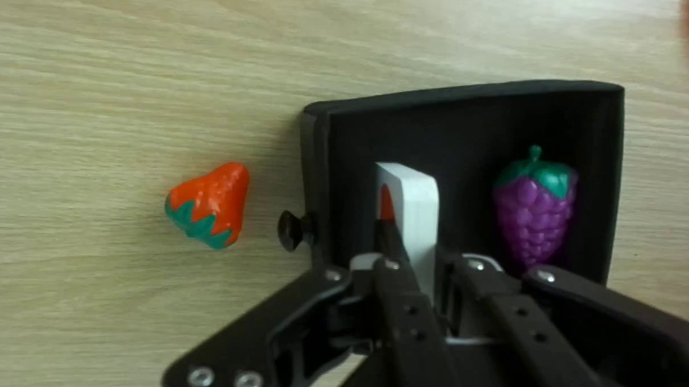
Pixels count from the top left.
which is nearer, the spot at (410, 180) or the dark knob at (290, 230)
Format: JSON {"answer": "spot at (410, 180)"}
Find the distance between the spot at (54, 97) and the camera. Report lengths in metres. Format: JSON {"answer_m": 0.221}
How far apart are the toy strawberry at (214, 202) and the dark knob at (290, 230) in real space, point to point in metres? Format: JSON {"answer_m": 0.043}
